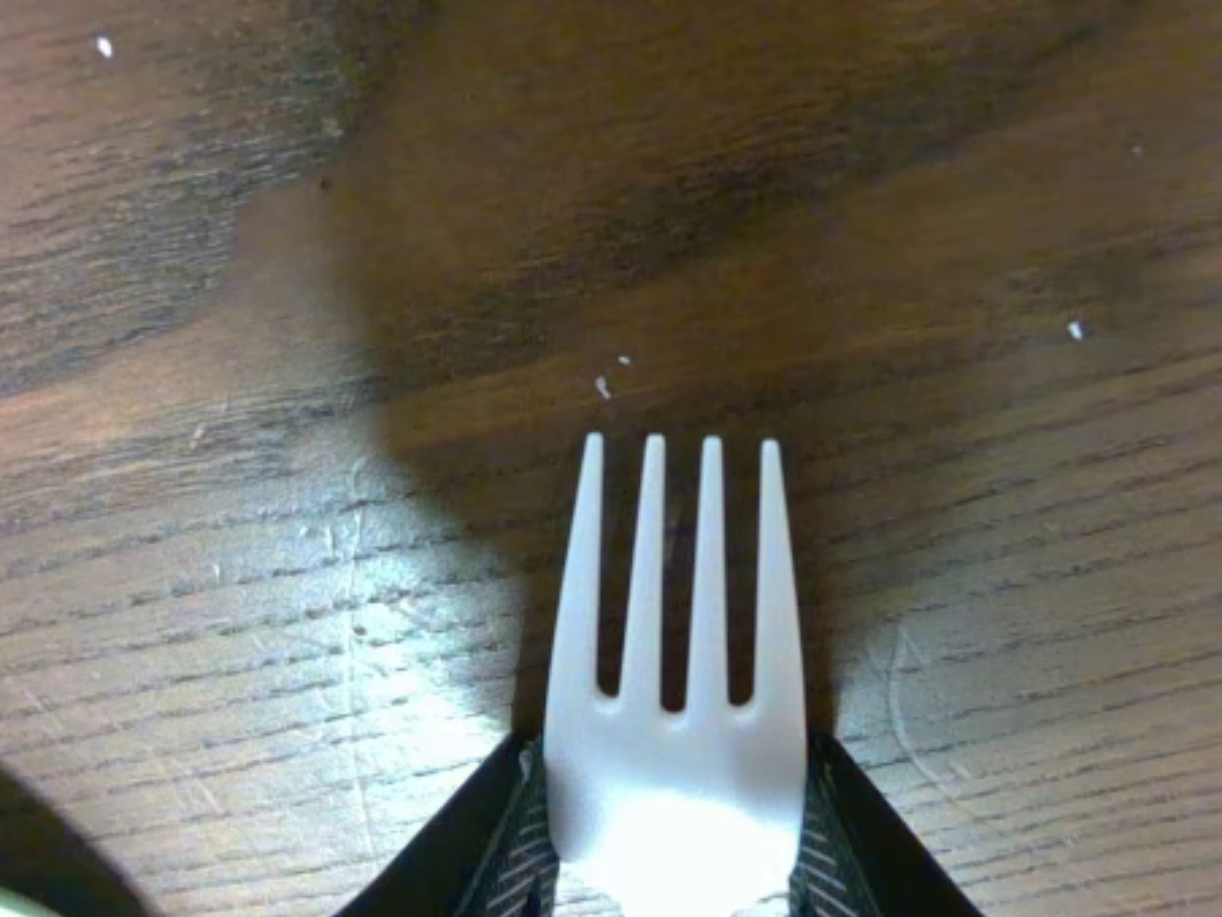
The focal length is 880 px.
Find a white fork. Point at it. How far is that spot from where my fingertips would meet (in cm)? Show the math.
Where the fingertips would meet: at (660, 805), depth: about 9.5 cm
White fork: at (674, 783), depth: about 8.7 cm
Ahead = object depth - fingertip depth = 8.7 - 9.5 = -0.8 cm
Right of the fingertips: about 0.1 cm
Down from the fingertips: about -0.5 cm
Distance = sqrt(ahead^2 + right^2 + down^2) = sqrt((-0.8)^2 + 0.1^2 + (-0.5)^2) = 0.9 cm
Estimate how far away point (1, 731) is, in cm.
9.5
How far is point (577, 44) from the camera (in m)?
0.06
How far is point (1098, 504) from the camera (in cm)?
8.1
